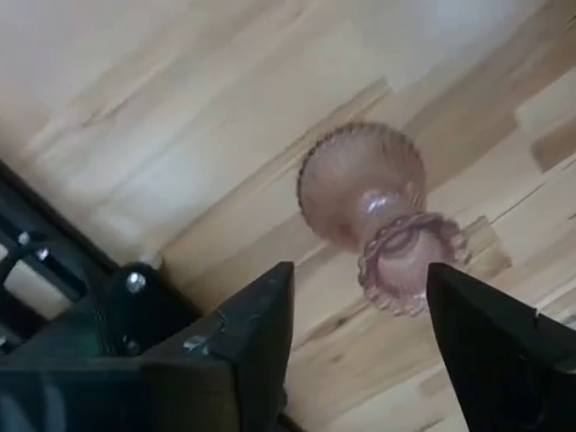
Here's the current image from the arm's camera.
<question>Need to know the nearer one: pixel (348, 115) or pixel (6, 367).</question>
<answer>Pixel (6, 367).</answer>
<question>Need to know the nearer one: pixel (220, 269) or pixel (559, 365).</question>
<answer>Pixel (559, 365).</answer>
<question>Which is at a greater distance from the camera, pixel (327, 353) or pixel (319, 120)?</question>
<answer>Pixel (327, 353).</answer>
<question>What's the depth of pixel (234, 249) in this frame? Round it.</question>
<answer>22 centimetres.</answer>
<question>Using depth, how far is pixel (559, 365) from pixel (234, 249)? Round it.</question>
<answer>19 centimetres.</answer>
